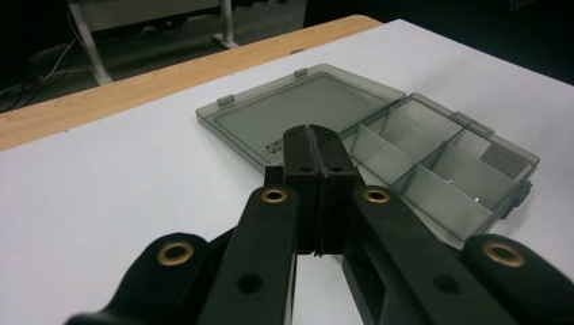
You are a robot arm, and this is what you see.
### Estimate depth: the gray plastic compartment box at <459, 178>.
27.0 centimeters

